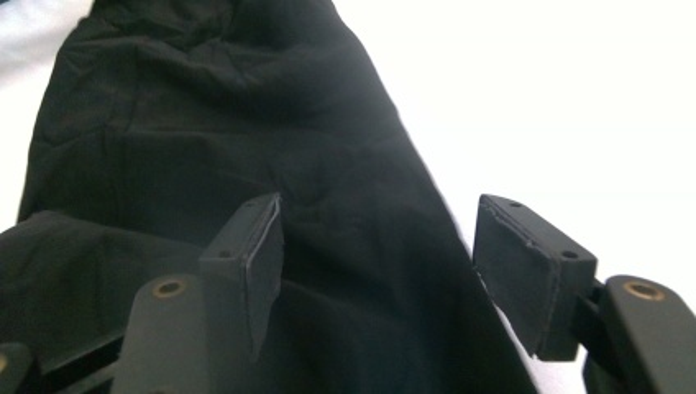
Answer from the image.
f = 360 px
whats closer to the camera the surface at [429, 53] or the surface at [112, 204]
surface at [112, 204]
whats closer to the camera the surface at [591, 125] or the surface at [401, 28]
surface at [591, 125]
whats closer to the camera the surface at [485, 59] or the surface at [406, 153]
surface at [406, 153]
